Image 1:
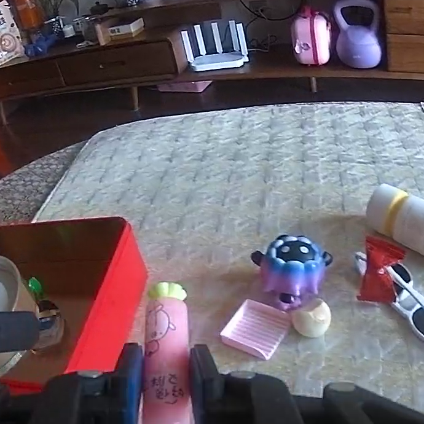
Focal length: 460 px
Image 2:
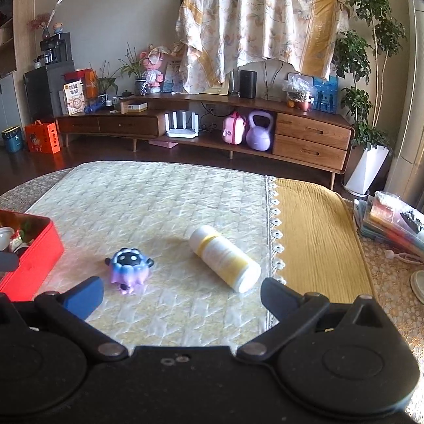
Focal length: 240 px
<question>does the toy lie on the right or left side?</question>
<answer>Left</answer>
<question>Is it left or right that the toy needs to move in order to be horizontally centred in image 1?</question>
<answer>Left</answer>
